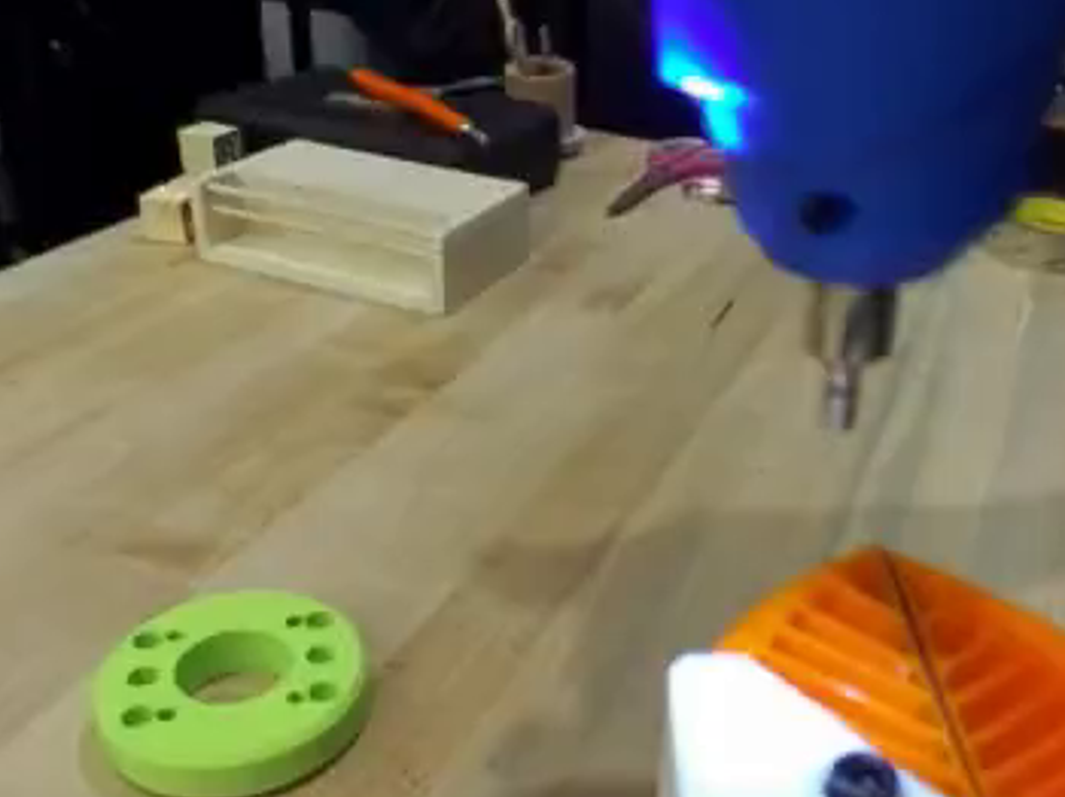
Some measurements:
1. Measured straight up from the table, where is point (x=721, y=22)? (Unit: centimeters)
~26 cm.
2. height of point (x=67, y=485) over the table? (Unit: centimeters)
~0 cm.
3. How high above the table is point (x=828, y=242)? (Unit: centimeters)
~24 cm.
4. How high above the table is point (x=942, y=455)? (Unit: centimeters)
~0 cm.
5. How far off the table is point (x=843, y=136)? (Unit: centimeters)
~25 cm.
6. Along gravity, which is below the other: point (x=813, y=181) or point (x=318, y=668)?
Point (x=318, y=668).
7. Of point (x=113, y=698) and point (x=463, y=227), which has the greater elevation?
Point (x=463, y=227).
